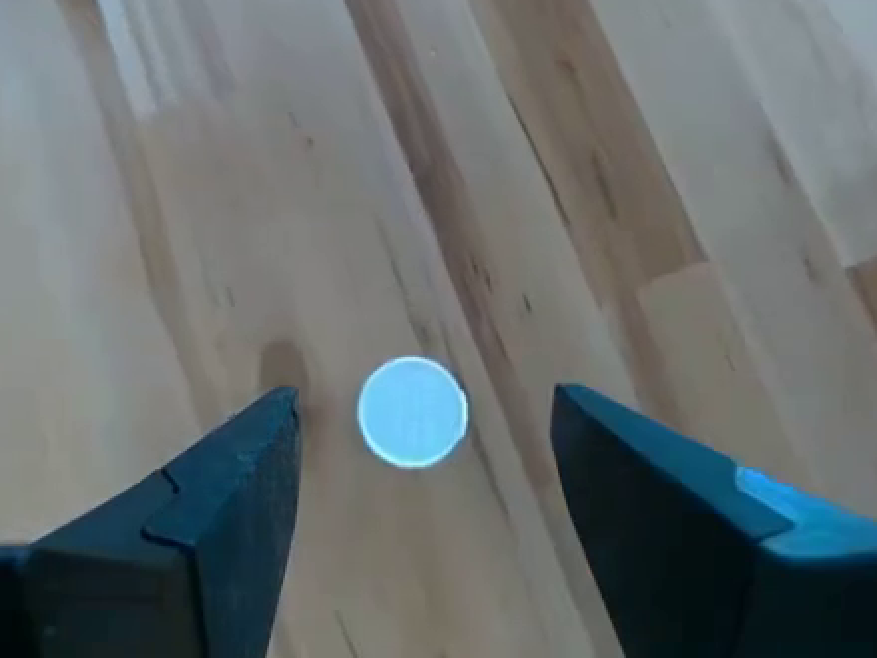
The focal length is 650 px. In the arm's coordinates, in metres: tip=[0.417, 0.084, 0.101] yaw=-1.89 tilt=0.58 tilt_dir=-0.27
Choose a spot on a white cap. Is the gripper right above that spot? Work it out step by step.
White cap: pixel (413, 401)
Where the gripper would land: (426, 419)
Offset right in the picture ≈ -0.003 m
Offset up in the picture ≈ 0.004 m
Picture right, in the arm's axes = (cos(yaw), sin(yaw)) = (cos(-1.89), sin(-1.89)) = (-0.314, -0.949)
Picture up, in the arm's axes = (-sin(yaw), cos(yaw)) = (0.949, -0.314)
Move = offset right × picture right + offset up × picture up = -0.003 × (-0.314, -0.949) + 0.004 × (0.949, -0.314) = (0.005, 0.002) m
Goal = tip + move = (0.417, 0.084) + (0.005, 0.002) = (0.422, 0.086) m
Length of the move = √(0.005² + 0.002²) = 0.005 m
Lined up (within 0.02 m)? 0.005 < 0.02, so yes
